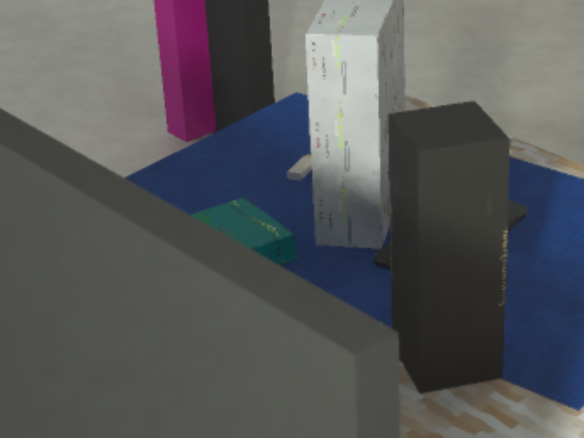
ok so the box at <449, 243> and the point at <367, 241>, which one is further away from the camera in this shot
the point at <367, 241>
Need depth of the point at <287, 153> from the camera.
149cm
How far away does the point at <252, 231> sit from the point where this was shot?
129cm
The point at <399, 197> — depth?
107cm
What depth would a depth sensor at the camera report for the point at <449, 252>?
105cm
